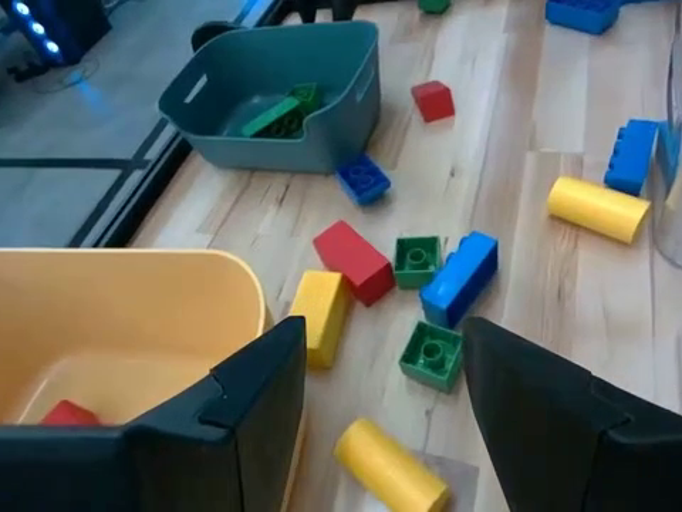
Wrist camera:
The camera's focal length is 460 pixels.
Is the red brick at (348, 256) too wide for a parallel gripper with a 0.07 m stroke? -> No
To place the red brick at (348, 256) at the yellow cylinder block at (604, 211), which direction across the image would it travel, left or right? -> Right
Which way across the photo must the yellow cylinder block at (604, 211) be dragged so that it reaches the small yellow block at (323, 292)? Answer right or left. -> Left
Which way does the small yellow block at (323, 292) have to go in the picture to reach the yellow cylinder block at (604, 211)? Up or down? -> Up
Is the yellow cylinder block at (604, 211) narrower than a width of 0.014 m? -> No
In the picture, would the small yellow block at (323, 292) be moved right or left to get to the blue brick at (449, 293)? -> Right
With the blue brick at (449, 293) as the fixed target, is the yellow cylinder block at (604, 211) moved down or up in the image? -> Down
